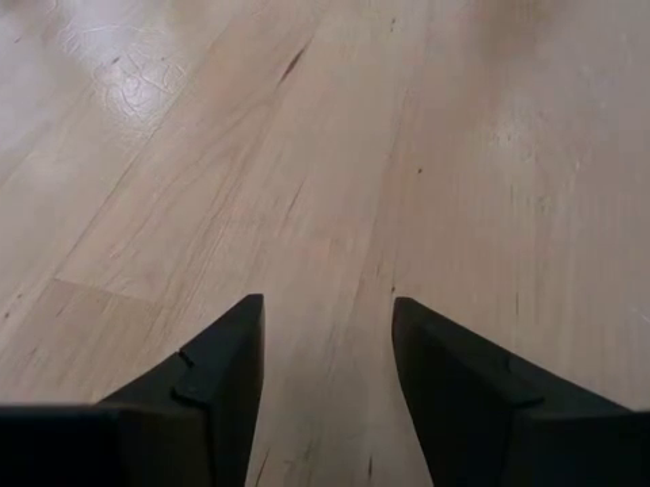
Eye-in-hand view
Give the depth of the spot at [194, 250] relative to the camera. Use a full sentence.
From the lens, the spot at [194, 250] is about 13.5 cm away.
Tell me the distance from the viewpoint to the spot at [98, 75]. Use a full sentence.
The spot at [98, 75] is at a depth of 19.6 cm.
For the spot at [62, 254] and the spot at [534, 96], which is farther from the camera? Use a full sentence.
Looking at the spot at [62, 254] and the spot at [534, 96], the one further back is the spot at [534, 96].
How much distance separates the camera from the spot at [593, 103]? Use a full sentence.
From where the picture was taken, the spot at [593, 103] is about 16.4 cm away.
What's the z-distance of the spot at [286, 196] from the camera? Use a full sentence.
Measured from the camera, the spot at [286, 196] is 14.6 cm away.
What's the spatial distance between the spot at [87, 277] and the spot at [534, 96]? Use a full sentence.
The real-world distance between the spot at [87, 277] and the spot at [534, 96] is approximately 16.9 cm.
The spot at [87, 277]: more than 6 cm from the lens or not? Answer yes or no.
Yes
